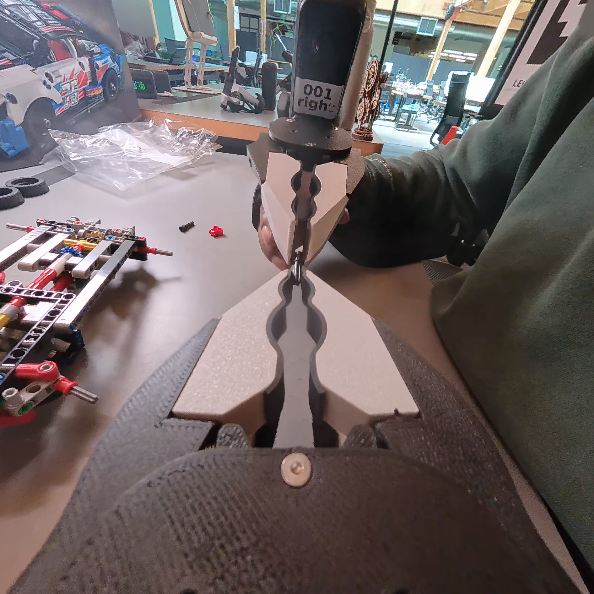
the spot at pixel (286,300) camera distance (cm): 12.5
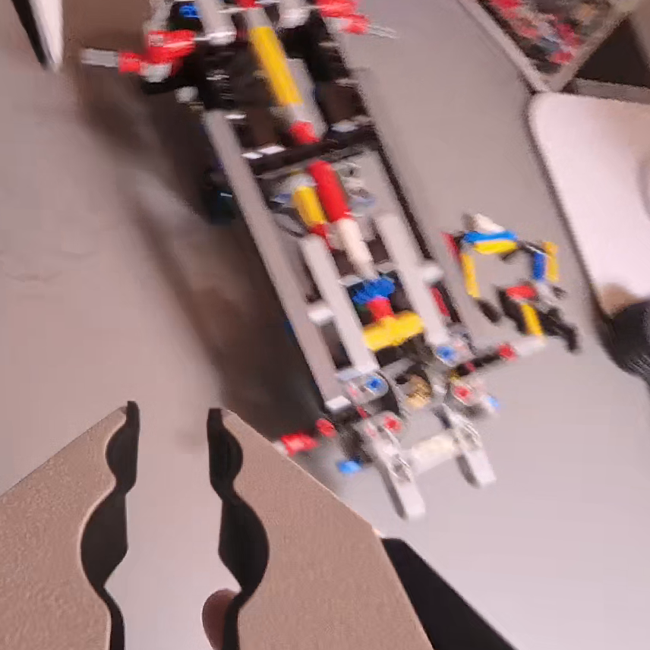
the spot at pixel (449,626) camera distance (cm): 7.8
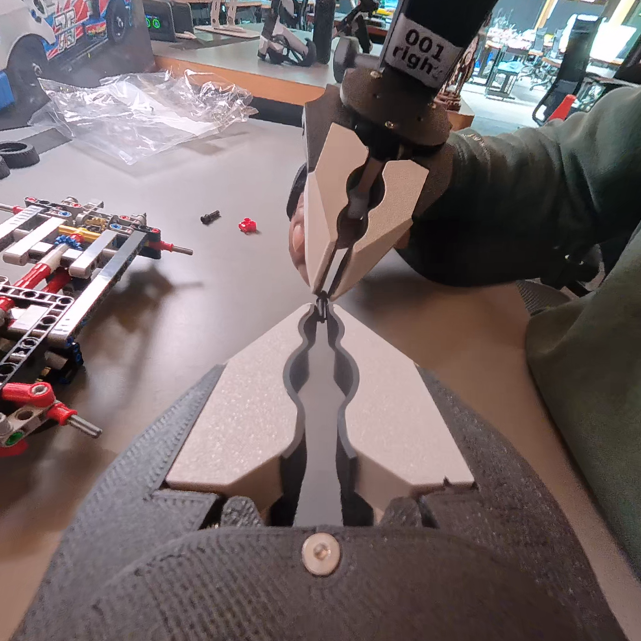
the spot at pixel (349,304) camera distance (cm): 27.0
